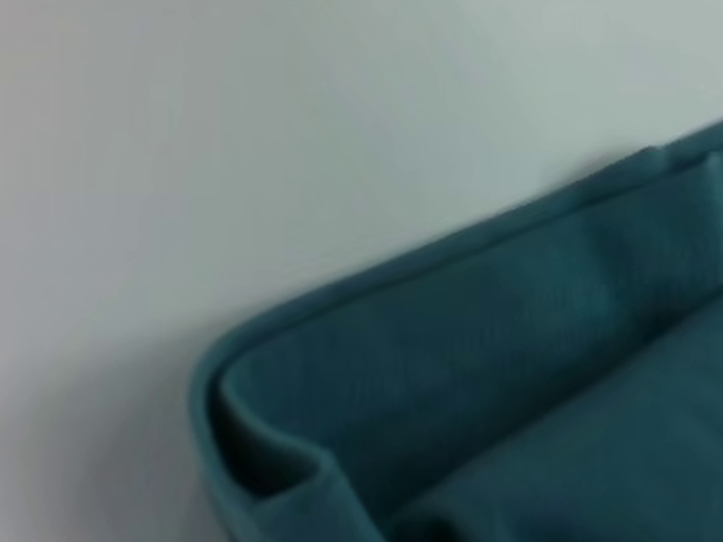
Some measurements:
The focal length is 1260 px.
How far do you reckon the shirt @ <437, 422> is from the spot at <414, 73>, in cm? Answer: Roughly 7.4 centimetres in a straight line.
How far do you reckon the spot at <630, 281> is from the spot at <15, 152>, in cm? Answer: Roughly 12.0 centimetres in a straight line.
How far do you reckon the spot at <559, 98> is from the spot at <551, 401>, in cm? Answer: Roughly 7.1 centimetres in a straight line.
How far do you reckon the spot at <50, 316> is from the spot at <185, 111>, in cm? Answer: Roughly 4.7 centimetres in a straight line.
